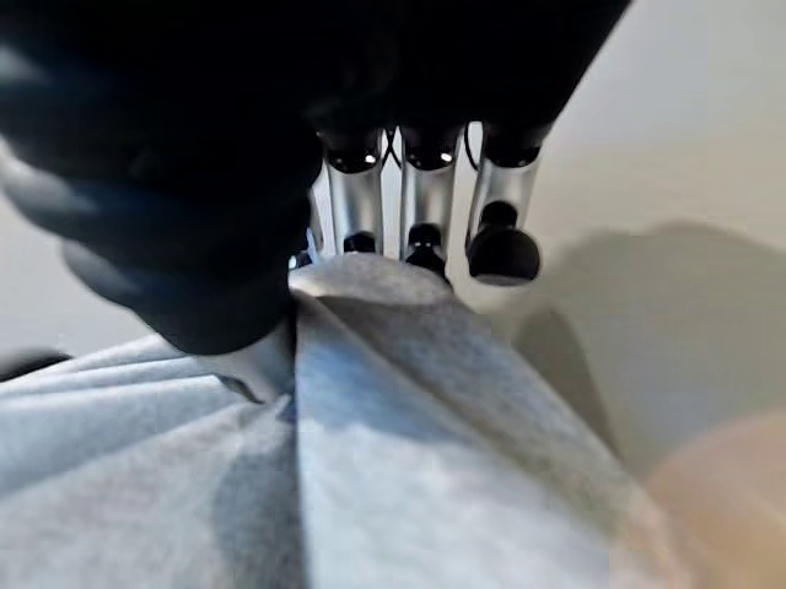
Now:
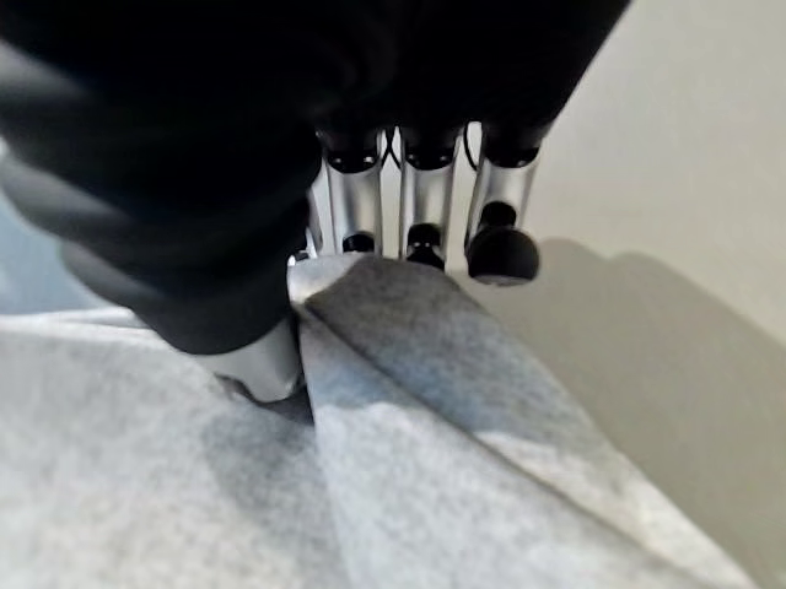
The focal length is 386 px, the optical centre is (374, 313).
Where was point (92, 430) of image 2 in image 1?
out of view
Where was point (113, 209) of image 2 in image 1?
on the gripper
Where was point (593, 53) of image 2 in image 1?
on the gripper
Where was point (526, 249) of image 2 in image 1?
on the gripper
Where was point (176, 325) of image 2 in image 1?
on the gripper
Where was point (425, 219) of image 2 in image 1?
moved
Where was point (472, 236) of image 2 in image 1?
on the gripper
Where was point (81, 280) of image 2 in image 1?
on the gripper
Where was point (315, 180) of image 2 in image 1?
on the gripper
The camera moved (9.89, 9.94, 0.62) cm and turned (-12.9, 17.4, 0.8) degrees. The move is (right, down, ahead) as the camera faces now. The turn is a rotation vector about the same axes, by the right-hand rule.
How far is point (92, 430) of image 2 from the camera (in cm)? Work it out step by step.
In image 1: out of view, so can't triangulate
Estimated depth ≈ 12.2 cm
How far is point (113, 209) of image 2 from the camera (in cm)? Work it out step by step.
In image 1: it moves with the camera, so can't triangulate
Estimated depth ≈ 5.4 cm
